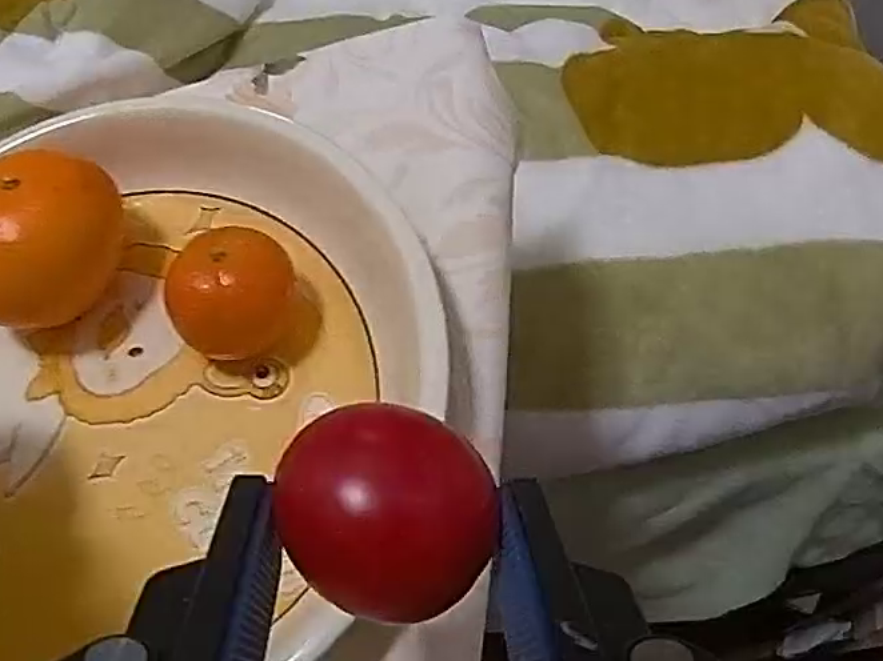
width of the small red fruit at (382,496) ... 3.3 centimeters
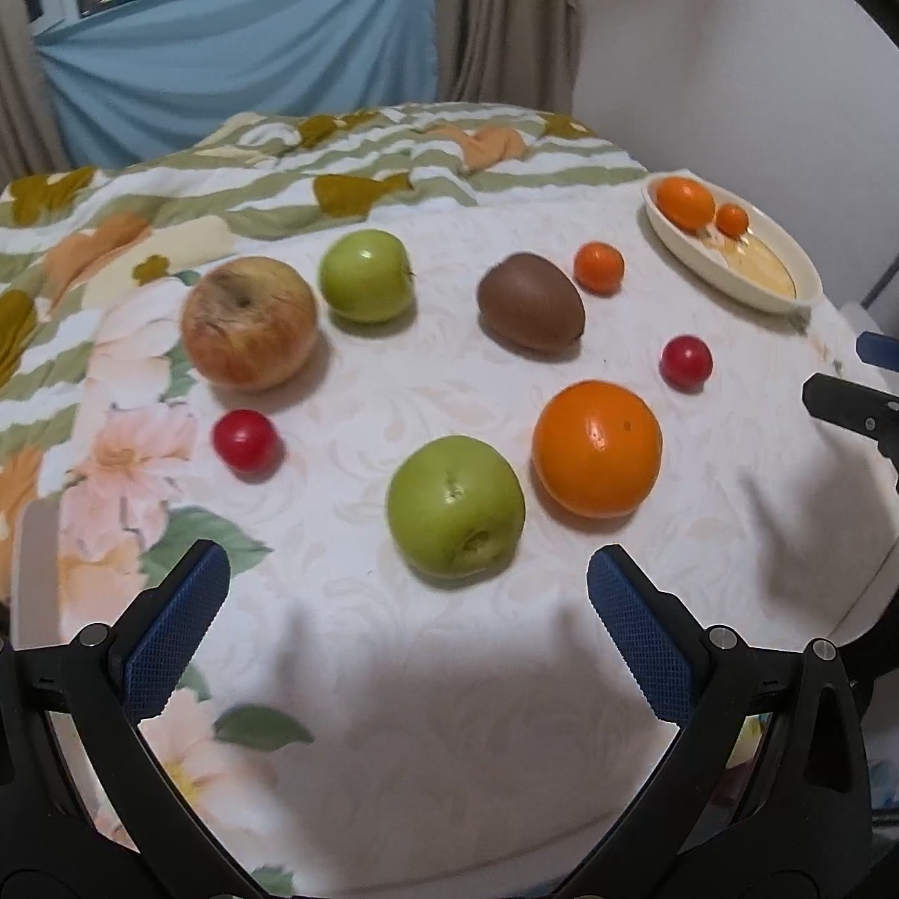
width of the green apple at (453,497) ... 4.9 centimeters
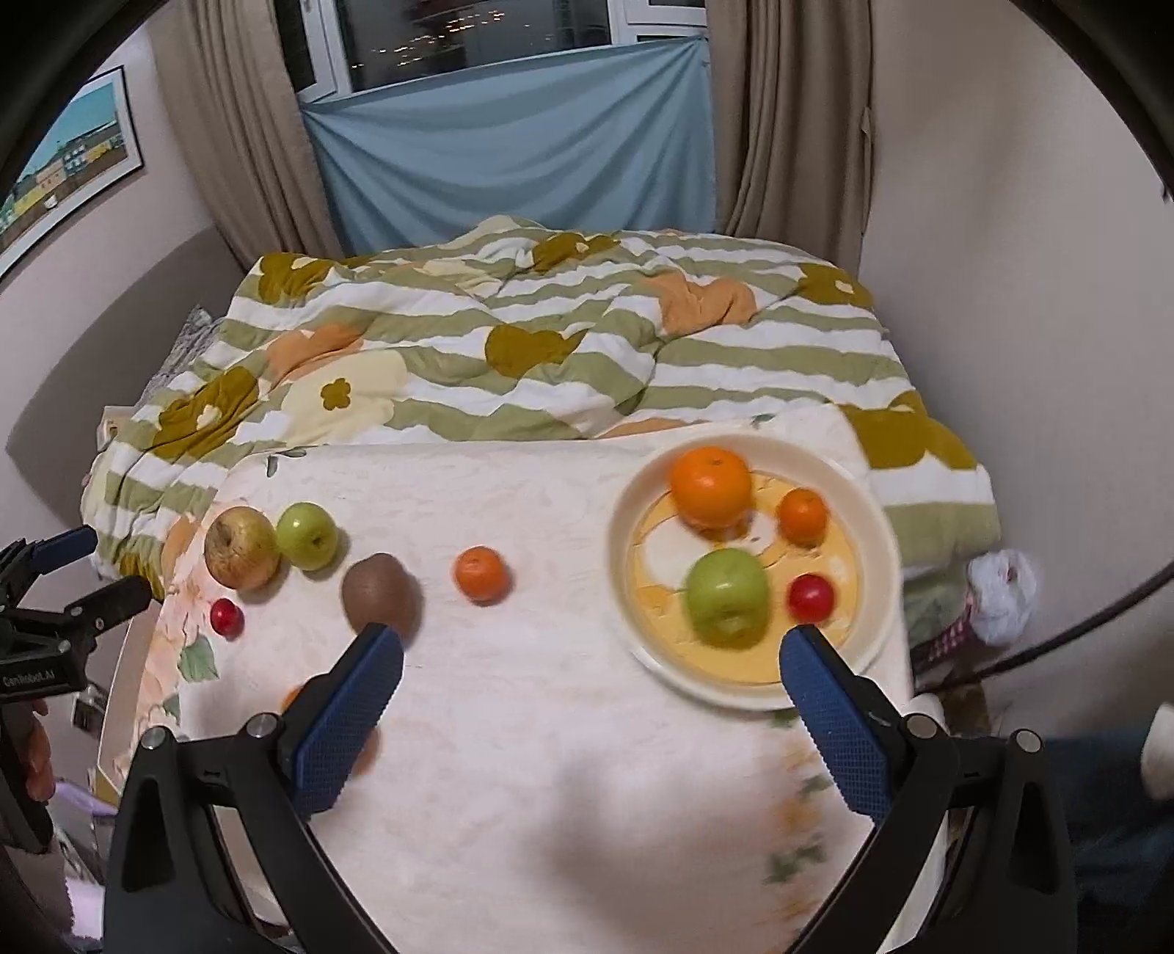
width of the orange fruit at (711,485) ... 5.5 centimeters
